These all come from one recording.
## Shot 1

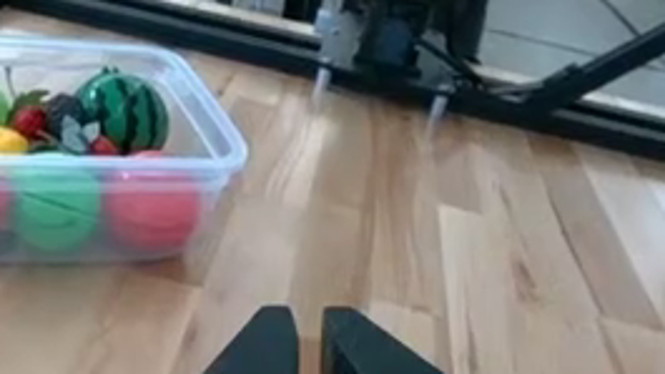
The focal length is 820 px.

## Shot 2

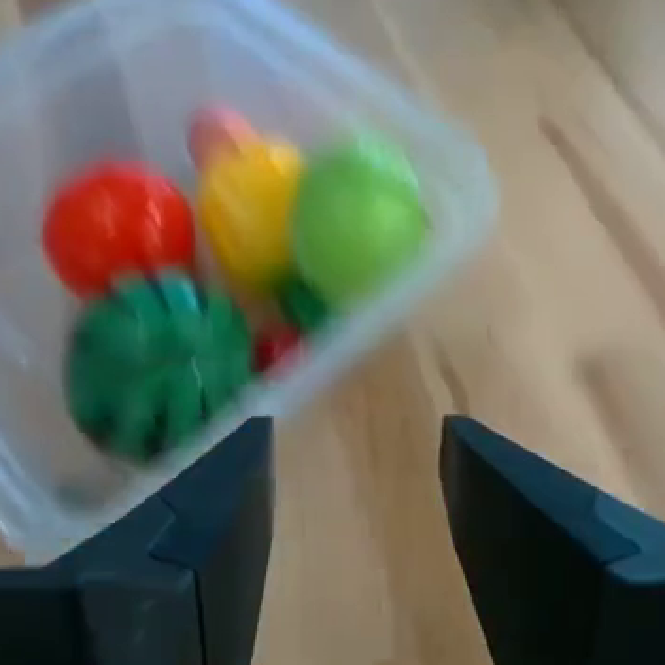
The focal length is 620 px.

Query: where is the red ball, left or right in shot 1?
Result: left
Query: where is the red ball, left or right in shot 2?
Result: left
